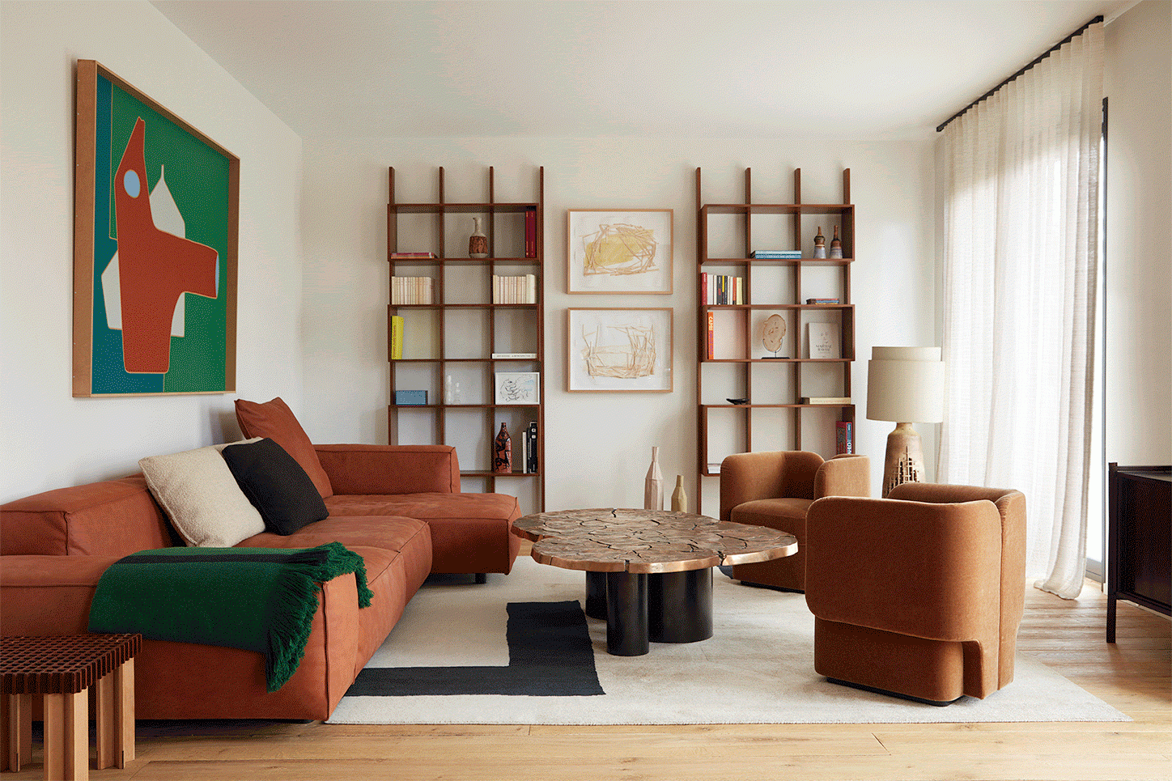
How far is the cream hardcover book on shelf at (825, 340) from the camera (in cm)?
557.0
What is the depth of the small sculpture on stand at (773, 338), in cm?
549.6
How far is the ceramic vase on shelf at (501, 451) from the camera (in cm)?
537.5
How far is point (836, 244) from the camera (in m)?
5.39
